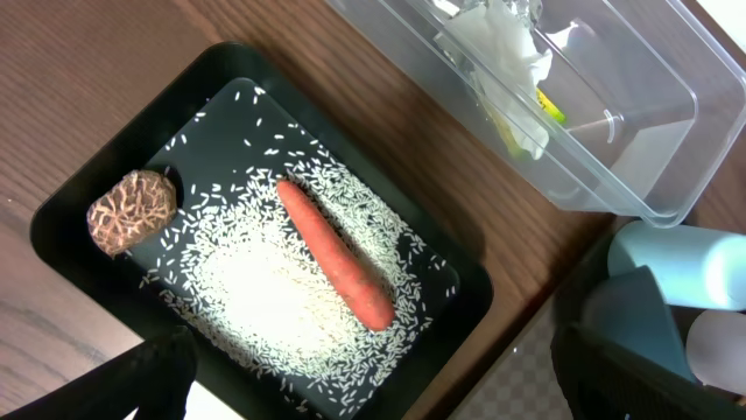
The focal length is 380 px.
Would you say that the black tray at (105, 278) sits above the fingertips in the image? yes
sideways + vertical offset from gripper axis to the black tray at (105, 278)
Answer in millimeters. left 188 mm; down 85 mm
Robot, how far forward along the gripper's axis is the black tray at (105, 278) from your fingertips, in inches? 5.6 in
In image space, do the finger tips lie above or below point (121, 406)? above
